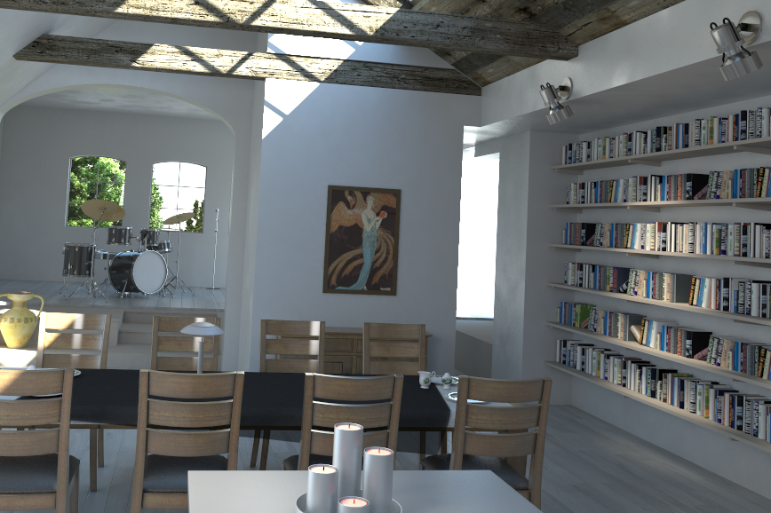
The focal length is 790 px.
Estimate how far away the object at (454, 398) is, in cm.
446.0
